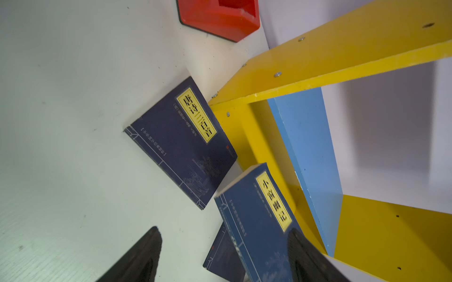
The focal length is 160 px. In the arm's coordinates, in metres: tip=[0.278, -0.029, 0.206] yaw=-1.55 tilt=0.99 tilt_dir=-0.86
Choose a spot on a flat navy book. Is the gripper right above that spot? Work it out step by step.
Flat navy book: at (180, 144)
Going straight down, the gripper lands at: (120, 192)
Error right in the picture: about 0.082 m
Error up in the picture: about 0.066 m
Picture right, in the arm's axes = (cos(yaw), sin(yaw)) = (cos(-1.55), sin(-1.55)) = (0.021, -1.000)
Picture up, in the arm's axes = (-sin(yaw), cos(yaw)) = (1.000, 0.021)
Move = error right * picture right + error up * picture up = 0.082 * (0.021, -1.000) + 0.066 * (1.000, 0.021) = (0.068, -0.081) m
Target = tip + move = (0.278, -0.029) + (0.068, -0.081) = (0.346, -0.110) m
Distance to move = sqrt(0.068^2 + (-0.081)^2) = 0.106 m
Lined up (within 0.02 m)? 0.106 >= 0.02, so no
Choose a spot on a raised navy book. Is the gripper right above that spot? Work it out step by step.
Raised navy book: at (257, 219)
Going straight down, the gripper lands at: (120, 192)
Error right in the picture: about 0.124 m
Error up in the picture: about -0.035 m
Picture right, in the arm's axes = (cos(yaw), sin(yaw)) = (cos(-1.55), sin(-1.55)) = (0.021, -1.000)
Picture up, in the arm's axes = (-sin(yaw), cos(yaw)) = (1.000, 0.021)
Move = error right * picture right + error up * picture up = 0.124 * (0.021, -1.000) + (-0.035) * (1.000, 0.021) = (-0.032, -0.125) m
Target = tip + move = (0.278, -0.029) + (-0.032, -0.125) = (0.246, -0.154) m
Distance to move = sqrt((-0.032)^2 + (-0.125)^2) = 0.129 m
Lined up (within 0.02 m)? 0.129 >= 0.02, so no
